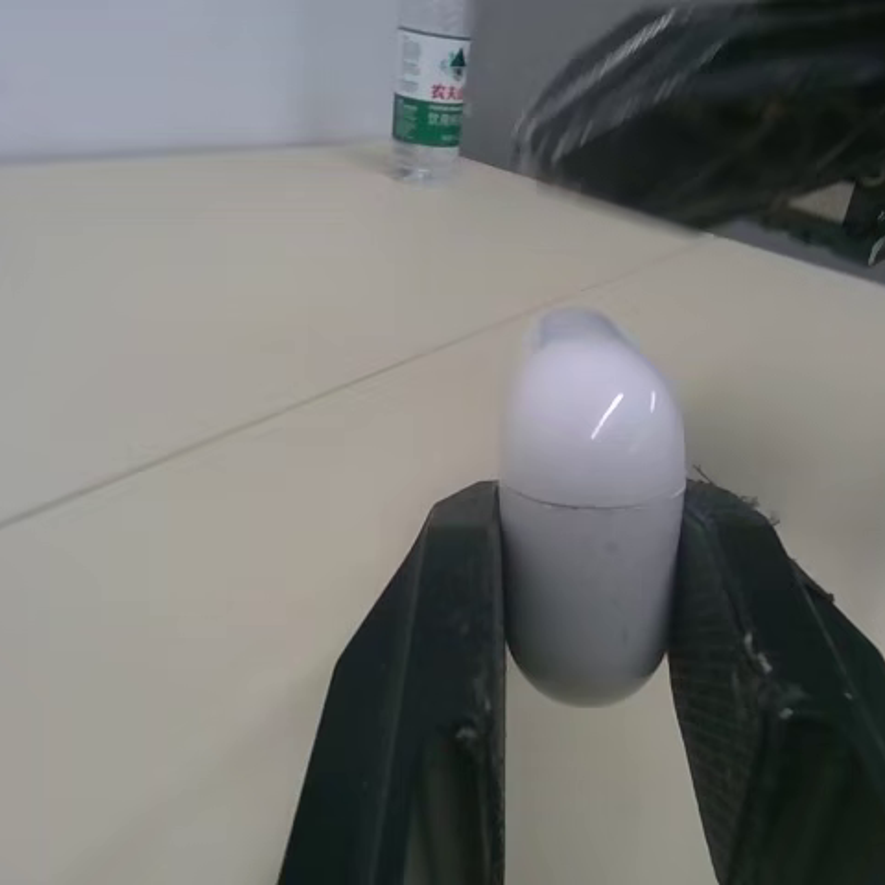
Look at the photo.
Find the true width of the lid. Roughly is fine.
2 cm.

